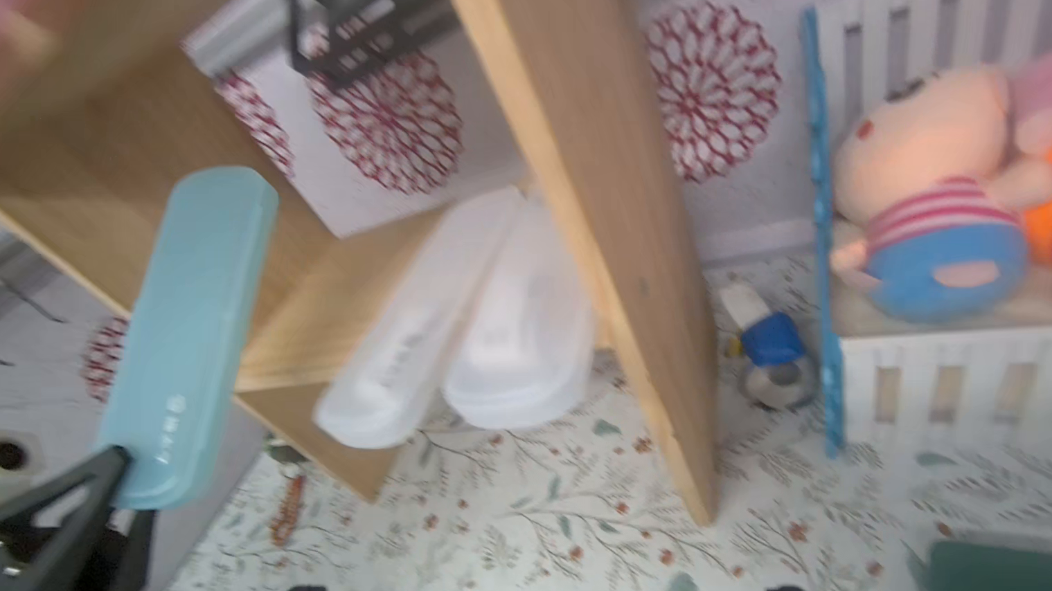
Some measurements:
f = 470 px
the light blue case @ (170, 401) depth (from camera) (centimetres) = 29
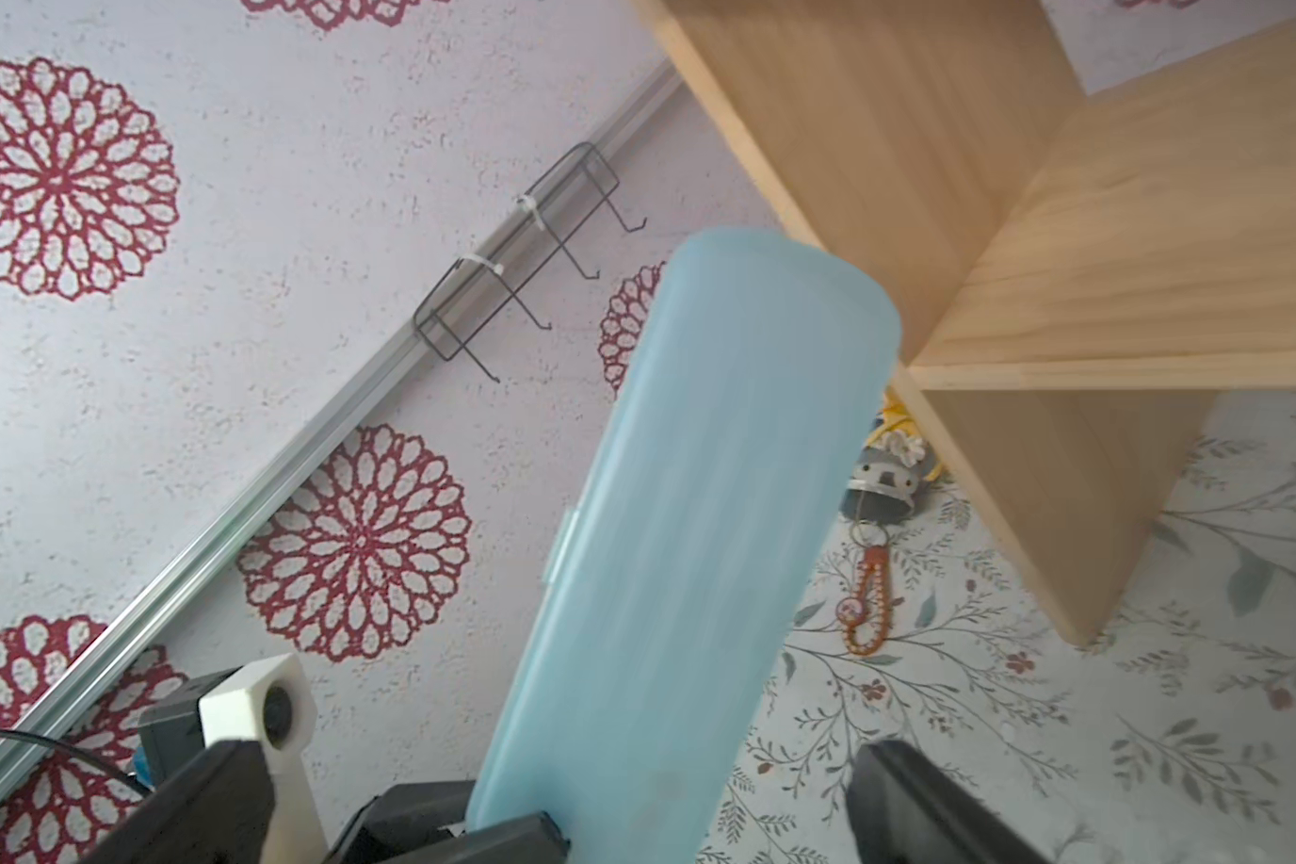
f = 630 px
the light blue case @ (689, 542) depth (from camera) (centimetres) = 20
